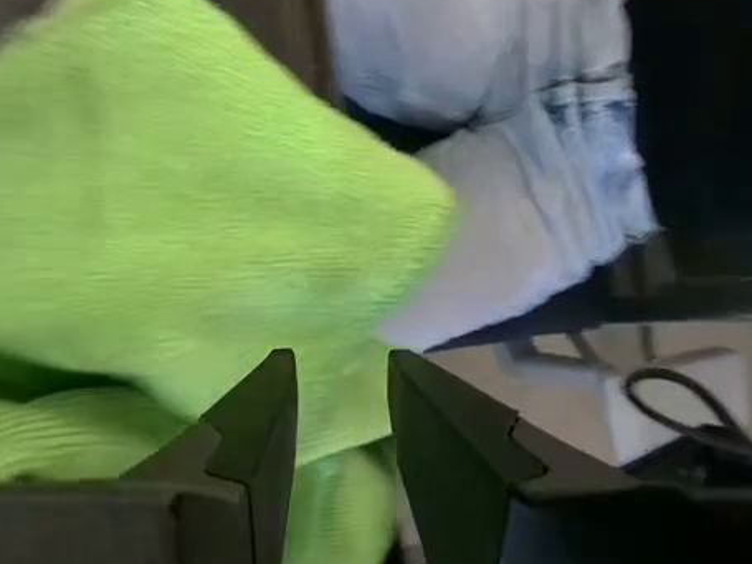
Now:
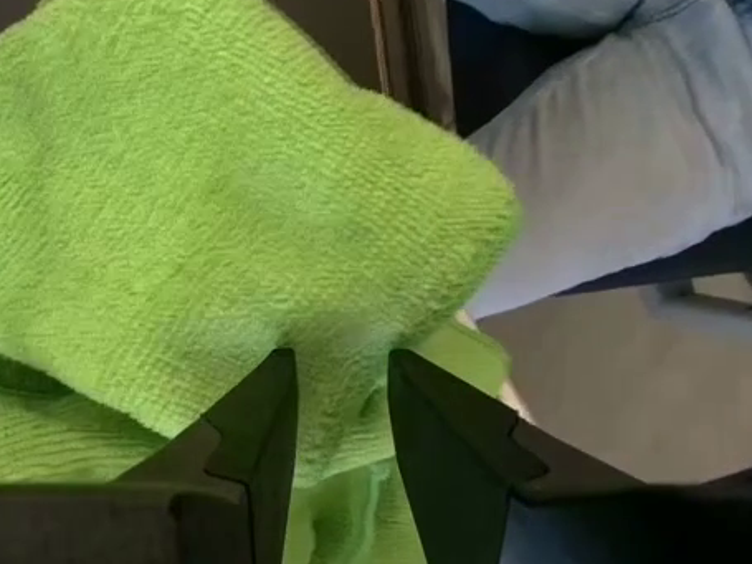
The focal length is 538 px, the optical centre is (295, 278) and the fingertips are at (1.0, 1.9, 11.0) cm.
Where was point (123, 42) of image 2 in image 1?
[129, 55]
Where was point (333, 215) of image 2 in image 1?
[322, 208]
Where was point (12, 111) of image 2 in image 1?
[32, 117]
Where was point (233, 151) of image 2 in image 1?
[242, 152]
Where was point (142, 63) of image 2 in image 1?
[150, 74]
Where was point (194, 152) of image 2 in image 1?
[205, 153]
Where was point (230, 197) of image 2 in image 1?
[238, 194]
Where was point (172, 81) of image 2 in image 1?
[179, 90]
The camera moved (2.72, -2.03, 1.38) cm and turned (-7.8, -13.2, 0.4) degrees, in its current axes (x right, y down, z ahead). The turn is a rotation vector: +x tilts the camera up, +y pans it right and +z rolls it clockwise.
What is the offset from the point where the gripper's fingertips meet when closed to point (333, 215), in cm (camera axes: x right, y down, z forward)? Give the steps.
Match in image 1: (322, 208)
Lens distortion: small
With the camera's turn undone = (322, 208) rotated by (7.8, 13.2, -0.4) degrees = (452, 126)
Parallax in x = 452 - 333 = 119 px
Pixels from centre = 452 - 295 = 157 px
Depth = (focal length * move right - pixels from centre * move ahead) / parallax = (538 * 2.72 - 157 * 1.38) / 119 = (1463.36 - 216.66) / 119 = 1246.7 / 119 = 10.5 cm
Right of the camera = (x - centre x) * depth / focal length = (333 - 295) * 10.5 / 538 = 0.7 cm
Down from the camera = (y - centre y) * depth / focal length = (215 - 278) * 10.5 / 538 = -1.2 cm
Offset = (right, down, depth) - fingertips = (0.7, -1.2, 10.5) - (1.0, 1.9, 11.0) = (-0.3, -3.1, -0.5) cm
Is that point where the fingertips would close? no
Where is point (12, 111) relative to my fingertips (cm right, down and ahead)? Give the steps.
Match in image 1: (32, 117)
Lens distortion: small
With the camera's turn undone = (32, 117) rotated by (7.8, 13.2, -0.4) degrees = (162, 52)
Parallax in x = 162 - 12 = 150 px
Pixels from centre = 162 - 295 = -133 px
Depth = (focal length * move right - pixels from centre * move ahead) / parallax = (538 * 2.72 - (-133) * 1.38) / 150 = (1463.36 - (-183.54)) / 150 = 1646.9 / 150 = 11.0 cm
Right of the camera = (x - centre x) * depth / focal length = (12 - 295) * 11.0 / 538 = -5.8 cm
Down from the camera = (y - centre y) * depth / focal length = (111 - 278) * 11.0 / 538 = -3.4 cm
Offset = (right, down, depth) - fingertips = (-5.8, -3.4, 11.0) - (1.0, 1.9, 11.0) = (-6.8, -5.3, 0.0) cm
Is that point where the fingertips would close? no
